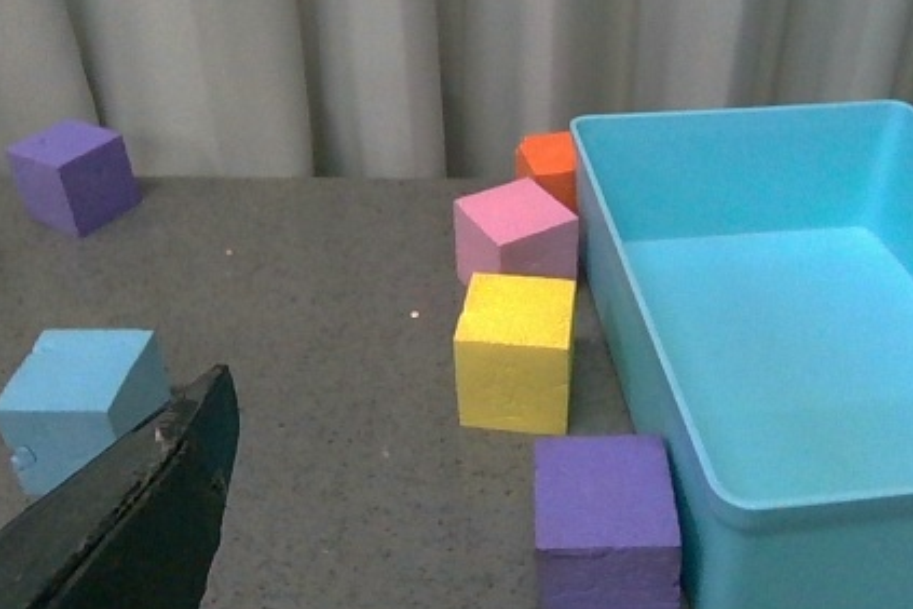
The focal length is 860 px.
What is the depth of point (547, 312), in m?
0.453
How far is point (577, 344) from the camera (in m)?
0.529
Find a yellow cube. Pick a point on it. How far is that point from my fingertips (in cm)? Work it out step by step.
Where the fingertips would meet: pixel (569, 389), depth ≈ 10.0 cm
Yellow cube: pixel (512, 342), depth ≈ 43.3 cm
Forward = object depth - fingertip depth = 43.3 - 10.0 = 33.3 cm
Right of the fingertips ≈ -0.3 cm
Down from the fingertips ≈ 5.1 cm
Straight-line distance = √(forward² + right² + down²) = √(33.3² + (-0.3)² + 5.1²) = 33.7 cm
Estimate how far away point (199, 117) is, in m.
0.690
